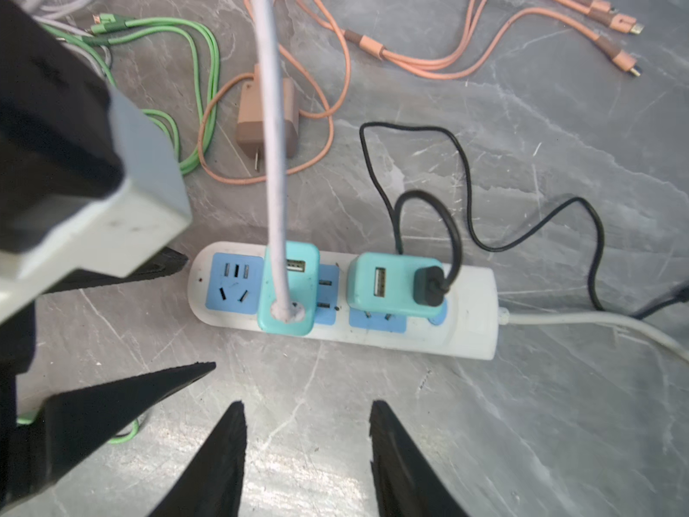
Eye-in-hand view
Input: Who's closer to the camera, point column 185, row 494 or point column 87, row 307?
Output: point column 185, row 494
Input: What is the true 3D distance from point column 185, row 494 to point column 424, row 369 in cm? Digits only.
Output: 17.1
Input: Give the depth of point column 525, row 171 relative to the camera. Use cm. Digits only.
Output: 23.2
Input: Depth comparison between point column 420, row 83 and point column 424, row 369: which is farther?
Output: point column 420, row 83
